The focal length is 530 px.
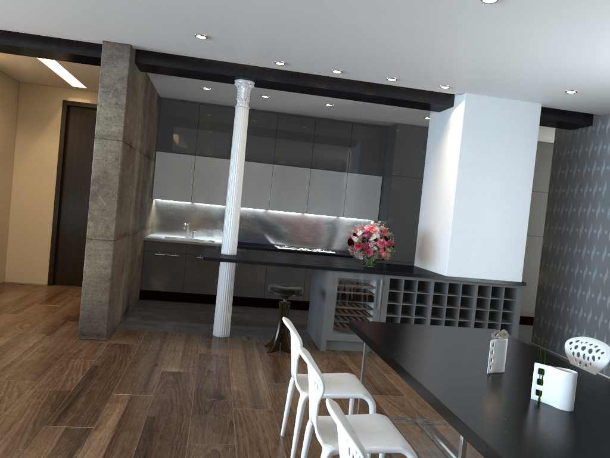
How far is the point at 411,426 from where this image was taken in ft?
12.9

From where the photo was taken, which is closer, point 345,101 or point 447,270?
point 447,270

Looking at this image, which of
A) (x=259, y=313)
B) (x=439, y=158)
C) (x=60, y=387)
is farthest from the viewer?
(x=259, y=313)

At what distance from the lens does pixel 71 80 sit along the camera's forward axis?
7703 millimetres

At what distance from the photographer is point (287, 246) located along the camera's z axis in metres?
8.33

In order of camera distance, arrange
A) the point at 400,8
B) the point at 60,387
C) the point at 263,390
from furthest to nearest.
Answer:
the point at 263,390
the point at 60,387
the point at 400,8

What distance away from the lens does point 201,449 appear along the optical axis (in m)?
3.24

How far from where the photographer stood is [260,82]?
592 centimetres

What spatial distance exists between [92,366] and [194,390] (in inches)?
39.9

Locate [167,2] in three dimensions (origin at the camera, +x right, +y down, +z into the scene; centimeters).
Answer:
(-105, -173, 403)

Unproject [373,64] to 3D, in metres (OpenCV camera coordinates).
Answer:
(0.67, -1.60, 5.15)

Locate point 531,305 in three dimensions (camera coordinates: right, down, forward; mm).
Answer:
(3699, 1252, 8643)

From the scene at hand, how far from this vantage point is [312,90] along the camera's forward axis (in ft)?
19.9

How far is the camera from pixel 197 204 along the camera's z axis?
8458 millimetres

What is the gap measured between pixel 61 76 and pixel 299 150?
353 cm

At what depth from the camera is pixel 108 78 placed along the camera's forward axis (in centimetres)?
526

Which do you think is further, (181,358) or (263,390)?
(181,358)

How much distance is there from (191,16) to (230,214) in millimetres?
2275

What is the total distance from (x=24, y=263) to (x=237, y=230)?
158 inches

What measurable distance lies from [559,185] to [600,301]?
1.69m

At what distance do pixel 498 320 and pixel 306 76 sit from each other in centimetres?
359

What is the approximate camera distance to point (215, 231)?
8.53m

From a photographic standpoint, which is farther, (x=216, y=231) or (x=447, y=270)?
(x=216, y=231)
